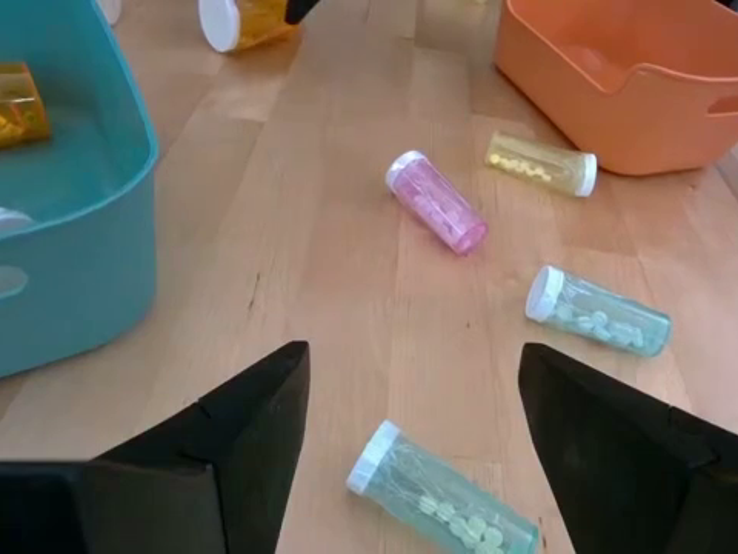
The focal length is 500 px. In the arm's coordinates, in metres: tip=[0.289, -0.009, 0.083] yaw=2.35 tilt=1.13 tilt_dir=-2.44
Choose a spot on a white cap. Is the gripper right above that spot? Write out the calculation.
White cap: pixel (377, 447)
Where the gripper would land: (353, 525)
Error right in the picture ≈ 0.004 m
Error up in the picture ≈ 0.018 m
Picture right, in the arm's axes = (cos(yaw), sin(yaw)) = (cos(2.35), sin(2.35)) = (-0.703, 0.711)
Picture up, in the arm's axes = (-sin(yaw), cos(yaw)) = (-0.711, -0.703)
Move = error right × picture right + error up × picture up = 0.004 × (-0.703, 0.711) + 0.018 × (-0.711, -0.703) = (-0.016, -0.010) m
Goal = tip + move = (0.289, -0.009) + (-0.016, -0.010) = (0.273, -0.019) m
Length of the move = √((-0.016)² + (-0.010)²) = 0.019 m
Lined up (within 0.02 m)? 0.019 < 0.02, so yes
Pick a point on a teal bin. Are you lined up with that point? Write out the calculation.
Teal bin: pixel (77, 179)
Where the gripper would land: (353, 525)
Error right in the picture ≈ -0.159 m
Error up in the picture ≈ 0.167 m
Picture right, in the arm's axes = (cos(yaw), sin(yaw)) = (cos(2.35), sin(2.35)) = (-0.703, 0.711)
Picture up, in the arm's axes = (-sin(yaw), cos(yaw)) = (-0.711, -0.703)
Move = error right × picture right + error up × picture up = -0.159 × (-0.703, 0.711) + 0.167 × (-0.711, -0.703) = (-0.007, -0.230) m
Goal = tip + move = (0.289, -0.009) + (-0.007, -0.230) = (0.282, -0.239) m
Length of the move = √((-0.007)² + (-0.230)²) = 0.230 m
Lined up (within 0.02 m)? 0.230 ≥ 0.02, so no
